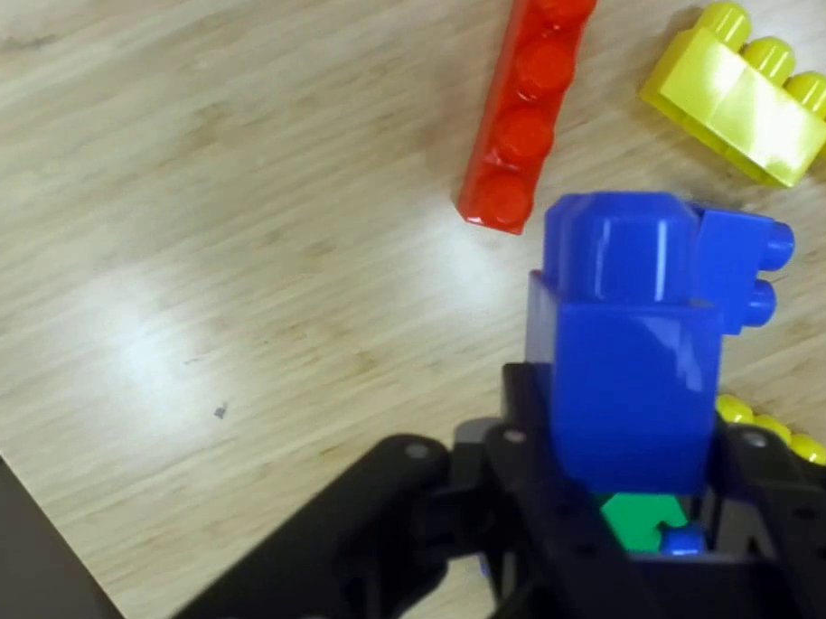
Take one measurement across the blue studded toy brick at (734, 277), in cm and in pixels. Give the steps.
Actual span: about 6.3 cm
Edge pixels: (726, 333), (745, 213)
Span in pixels = sqrt((745 - 726)^2 + (333 - 213)^2) = 121 px
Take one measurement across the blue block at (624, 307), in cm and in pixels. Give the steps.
Actual span: about 5.9 cm
Edge pixels: (620, 491), (627, 193)
Span in pixels = sqrt((627 - 620)^2 + (491 - 193)^2) = 298 px
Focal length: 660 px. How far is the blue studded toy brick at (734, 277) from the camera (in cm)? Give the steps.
Depth = focal length * actual span / span in pixels = 660 * 6.3 / 121 = 34.4 cm
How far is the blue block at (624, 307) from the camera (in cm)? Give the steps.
Depth = focal length * actual span / span in pixels = 660 * 5.9 / 298 = 13.1 cm
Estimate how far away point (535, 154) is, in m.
0.31
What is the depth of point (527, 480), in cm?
10.7
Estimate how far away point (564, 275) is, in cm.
13.6
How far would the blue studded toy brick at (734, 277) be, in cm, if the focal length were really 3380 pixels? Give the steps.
Depth = focal length * actual span / span in pixels = 3380 * 6.3 / 121 = 176.0 cm
